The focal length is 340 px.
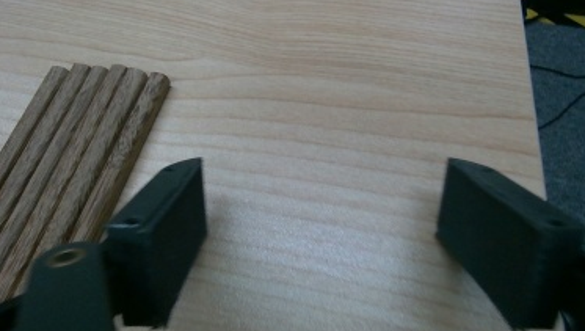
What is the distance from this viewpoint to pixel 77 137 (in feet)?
0.37

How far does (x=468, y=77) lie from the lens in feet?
0.43

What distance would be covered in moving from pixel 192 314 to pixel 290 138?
6.2cm

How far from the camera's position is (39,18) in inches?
5.76

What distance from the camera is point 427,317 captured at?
0.10 meters

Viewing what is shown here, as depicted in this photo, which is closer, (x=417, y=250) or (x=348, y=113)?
(x=417, y=250)

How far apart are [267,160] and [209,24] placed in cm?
7.0

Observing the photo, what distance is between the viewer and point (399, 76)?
0.13 meters

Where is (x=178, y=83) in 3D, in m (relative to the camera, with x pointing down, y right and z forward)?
(-0.031, -0.044, 0.130)

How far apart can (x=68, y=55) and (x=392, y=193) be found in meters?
0.14

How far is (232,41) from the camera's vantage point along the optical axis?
13.9 centimetres

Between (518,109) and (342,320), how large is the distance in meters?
0.10

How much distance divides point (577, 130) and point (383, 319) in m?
1.05

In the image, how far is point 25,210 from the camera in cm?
10.3

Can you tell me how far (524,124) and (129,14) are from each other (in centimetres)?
16.5

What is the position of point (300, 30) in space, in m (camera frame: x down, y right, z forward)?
(-0.057, 0.003, 0.141)

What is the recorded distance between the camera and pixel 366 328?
0.308ft

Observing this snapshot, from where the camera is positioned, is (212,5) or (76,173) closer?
(76,173)

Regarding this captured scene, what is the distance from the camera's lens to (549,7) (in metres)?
0.98

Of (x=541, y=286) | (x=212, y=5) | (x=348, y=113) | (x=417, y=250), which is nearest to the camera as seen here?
(x=541, y=286)

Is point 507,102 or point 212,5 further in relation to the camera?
point 212,5

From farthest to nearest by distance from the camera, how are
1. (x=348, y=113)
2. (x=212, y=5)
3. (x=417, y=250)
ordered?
(x=212, y=5) → (x=348, y=113) → (x=417, y=250)

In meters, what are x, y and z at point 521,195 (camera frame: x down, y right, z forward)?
(0.006, 0.048, 0.071)
